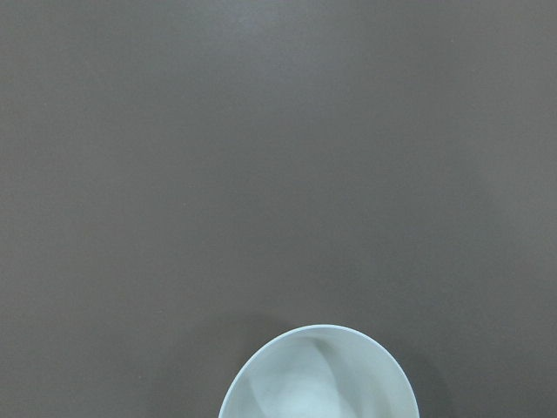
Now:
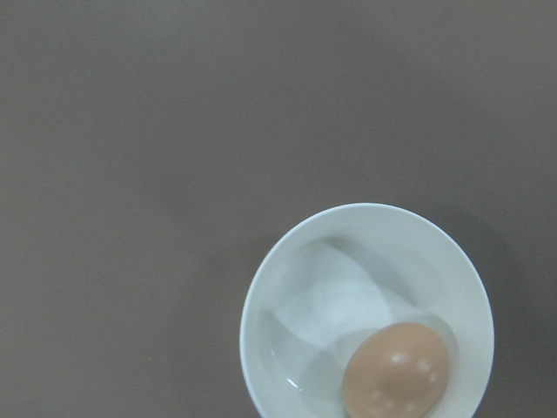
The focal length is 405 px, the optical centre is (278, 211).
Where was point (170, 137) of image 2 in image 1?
[227, 208]
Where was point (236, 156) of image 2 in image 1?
[270, 243]
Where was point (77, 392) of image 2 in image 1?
[72, 383]
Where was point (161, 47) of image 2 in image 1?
[248, 137]
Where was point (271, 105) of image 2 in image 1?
[313, 215]
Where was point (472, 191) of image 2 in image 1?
[439, 344]
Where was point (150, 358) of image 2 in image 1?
[140, 379]
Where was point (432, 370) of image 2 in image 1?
out of view
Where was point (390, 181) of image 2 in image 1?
[379, 311]
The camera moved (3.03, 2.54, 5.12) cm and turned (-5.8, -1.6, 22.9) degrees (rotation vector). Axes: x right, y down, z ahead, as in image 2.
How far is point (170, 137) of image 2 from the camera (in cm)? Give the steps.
In image 1: (227, 208)
Lens distortion: small
Without the rotation = (227, 208) rotated by (5.8, 1.6, -22.9) degrees = (233, 186)
Shift in x = 233 - 170 = 63 px
Pixels from centre = 233 - 278 = -45 px
Depth = (focal length * move right - pixels from centre * move ahead) / shift = (405 * 3.03 - (-45) * 5.12) / 63 = (1227.15 - (-230.4)) / 63 = 1457.55 / 63 = 23.1 cm
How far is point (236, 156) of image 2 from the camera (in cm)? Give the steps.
In image 1: (270, 243)
Lens distortion: small
Without the rotation = (270, 243) rotated by (5.8, 1.6, -22.9) degrees = (286, 201)
Shift in x = 286 - 236 = 50 px
Pixels from centre = 286 - 278 = 8 px
Depth = (focal length * move right - pixels from centre * move ahead) / shift = (405 * 3.03 - 8 * 5.12) / 50 = (1227.15 - 40.96) / 50 = 1186.19 / 50 = 23.7 cm
